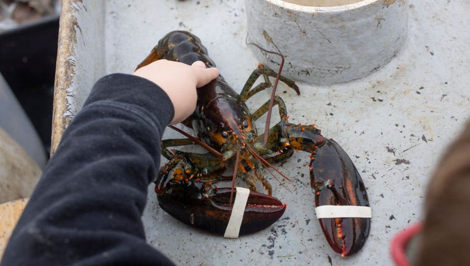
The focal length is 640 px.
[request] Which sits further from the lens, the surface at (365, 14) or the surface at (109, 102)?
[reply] surface at (365, 14)
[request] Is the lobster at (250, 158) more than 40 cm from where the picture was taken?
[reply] yes
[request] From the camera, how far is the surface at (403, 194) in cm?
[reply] 75.3
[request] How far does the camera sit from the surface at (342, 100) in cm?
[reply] 86.0
